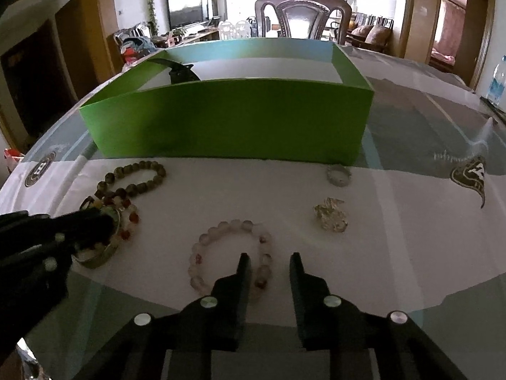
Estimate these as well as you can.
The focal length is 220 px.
The real-world width of the jewelry seen at (332,217) is close to 2.0 centimetres.
Measured point to point, the jewelry seen at (332,217) and the green box seen at (306,120) are 7.3 centimetres apart.
From the viewpoint of this photo, the green box seen at (306,120) is 15.5 centimetres away.
